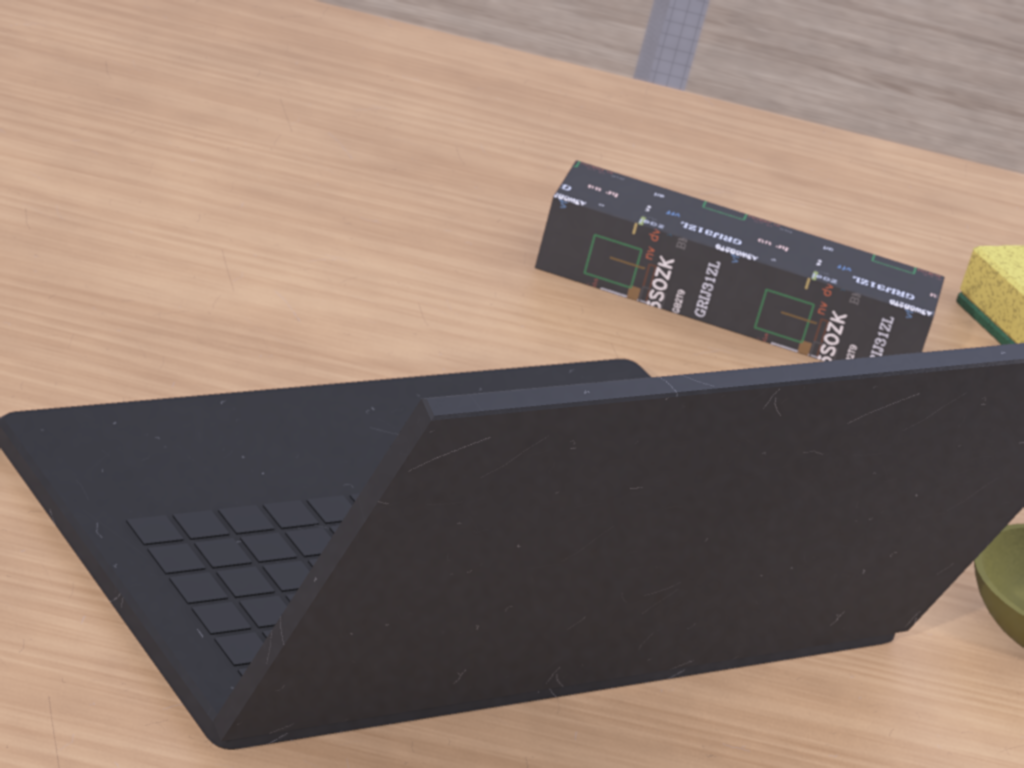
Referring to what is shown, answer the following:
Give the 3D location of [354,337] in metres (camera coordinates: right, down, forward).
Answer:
(-0.068, -0.020, 1.265)

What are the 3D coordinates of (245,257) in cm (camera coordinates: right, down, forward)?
(-12.0, -5.7, 130.8)

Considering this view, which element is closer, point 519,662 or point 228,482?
point 519,662

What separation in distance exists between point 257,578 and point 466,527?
0.165 metres

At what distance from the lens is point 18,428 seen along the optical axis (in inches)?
43.85

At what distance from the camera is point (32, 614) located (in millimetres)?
1031

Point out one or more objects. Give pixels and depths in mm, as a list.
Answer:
- laptop [524,526]: 932 mm

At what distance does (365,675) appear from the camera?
38.57 inches

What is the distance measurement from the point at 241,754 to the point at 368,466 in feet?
0.622

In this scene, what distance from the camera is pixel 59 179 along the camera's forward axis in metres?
1.333

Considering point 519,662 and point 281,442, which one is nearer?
point 519,662

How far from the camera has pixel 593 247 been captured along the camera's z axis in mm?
1353

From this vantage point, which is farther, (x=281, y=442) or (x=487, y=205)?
(x=487, y=205)

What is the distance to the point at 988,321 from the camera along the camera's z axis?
4.648ft

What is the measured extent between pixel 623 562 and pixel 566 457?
92mm

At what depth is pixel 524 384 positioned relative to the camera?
1238mm

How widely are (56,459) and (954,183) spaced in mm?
642

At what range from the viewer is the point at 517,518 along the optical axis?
92.5 cm
